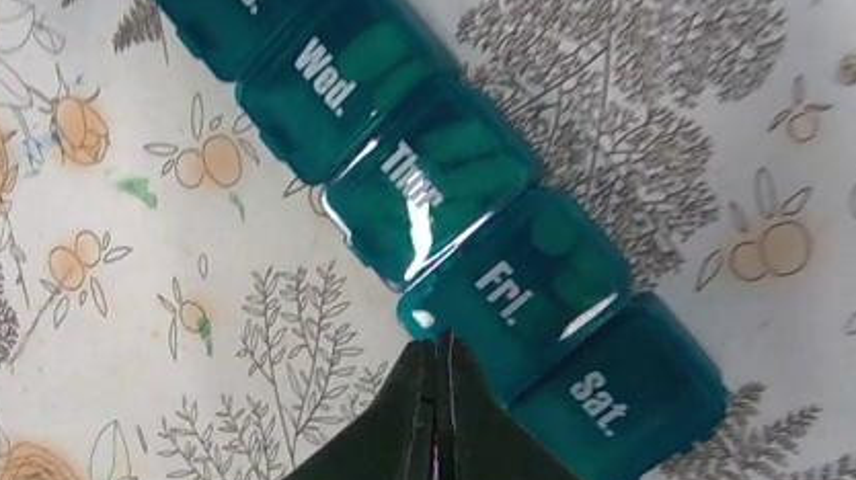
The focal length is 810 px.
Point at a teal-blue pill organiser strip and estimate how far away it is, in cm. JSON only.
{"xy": [352, 91], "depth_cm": 16.1}
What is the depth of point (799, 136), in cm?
15.9
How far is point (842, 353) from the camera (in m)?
0.164
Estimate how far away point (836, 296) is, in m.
0.162
